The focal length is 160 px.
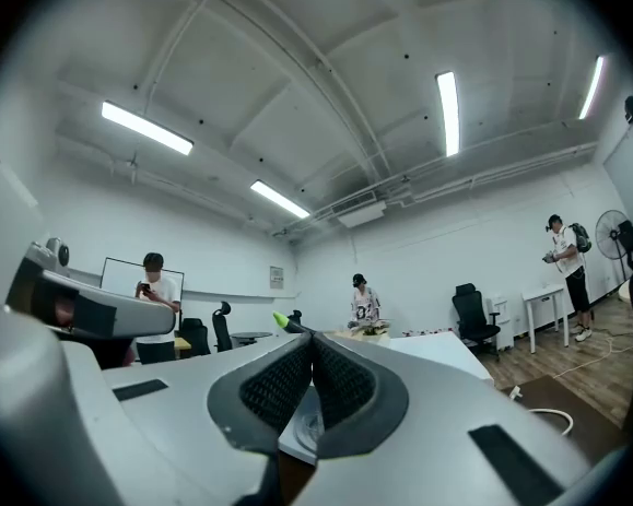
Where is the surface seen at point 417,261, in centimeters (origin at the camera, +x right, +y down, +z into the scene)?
(194.3, 16.5, 291.4)

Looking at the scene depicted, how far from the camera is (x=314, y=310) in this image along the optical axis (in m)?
4.052

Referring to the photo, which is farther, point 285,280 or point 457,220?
point 285,280

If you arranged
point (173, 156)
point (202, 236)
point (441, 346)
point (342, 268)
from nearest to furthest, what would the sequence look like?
point (441, 346), point (173, 156), point (202, 236), point (342, 268)

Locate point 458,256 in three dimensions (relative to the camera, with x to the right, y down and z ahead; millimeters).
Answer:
(2570, 52, 2460)

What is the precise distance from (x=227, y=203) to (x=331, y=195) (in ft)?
7.314

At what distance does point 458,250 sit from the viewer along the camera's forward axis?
2.476 meters

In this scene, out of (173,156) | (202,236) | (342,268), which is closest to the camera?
(173,156)

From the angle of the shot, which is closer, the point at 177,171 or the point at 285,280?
the point at 177,171

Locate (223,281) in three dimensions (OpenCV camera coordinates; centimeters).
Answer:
(-183.7, 56.0, 299.2)

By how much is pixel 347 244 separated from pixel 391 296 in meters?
1.594

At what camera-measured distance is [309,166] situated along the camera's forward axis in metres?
2.842

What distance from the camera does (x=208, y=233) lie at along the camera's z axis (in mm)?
2936

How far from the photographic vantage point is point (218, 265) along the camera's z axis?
2.977m

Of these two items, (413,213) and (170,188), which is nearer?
(170,188)

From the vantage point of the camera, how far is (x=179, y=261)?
2.391m

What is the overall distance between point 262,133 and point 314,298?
3670mm

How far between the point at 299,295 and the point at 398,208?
3.321 m

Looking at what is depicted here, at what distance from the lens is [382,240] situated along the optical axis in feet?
11.311

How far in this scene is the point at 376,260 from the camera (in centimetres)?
342.5

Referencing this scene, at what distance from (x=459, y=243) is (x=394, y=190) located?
158.3 cm

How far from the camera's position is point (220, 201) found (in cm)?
283.3

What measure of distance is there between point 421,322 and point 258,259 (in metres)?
3.685
